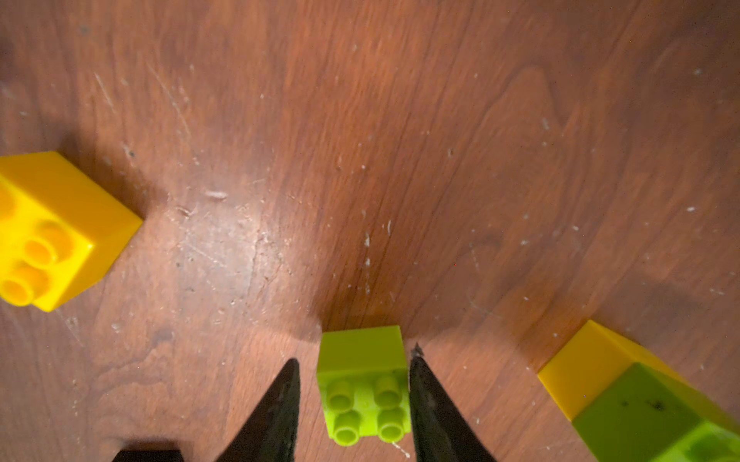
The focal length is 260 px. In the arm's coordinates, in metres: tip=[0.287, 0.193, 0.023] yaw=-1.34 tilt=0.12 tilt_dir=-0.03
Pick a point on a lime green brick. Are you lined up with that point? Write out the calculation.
Lime green brick: pixel (364, 384)
Spot straight below the gripper: (364, 377)
Gap right in the image ~ 0.000 m
Gap up in the image ~ 0.005 m (measured parallel to the ground, though from here the point appears below the landing spot)
Image right, in the arm's axes = (cos(yaw), sin(yaw)) = (cos(-1.34), sin(-1.34)) = (0.229, -0.973)
Image up, in the arm's axes = (-sin(yaw), cos(yaw)) = (0.973, 0.229)
Move = gap right * image right + gap up * image up = 0.000 * (0.229, -0.973) + 0.005 * (0.973, 0.229) = (0.005, 0.001) m
Goal = tip + move = (0.287, 0.193) + (0.005, 0.001) = (0.292, 0.194) m
Distance to move = sqrt(0.005**2 + 0.001**2) = 0.005 m
Lined up (within 0.02 m)? 0.005 < 0.02, so yes
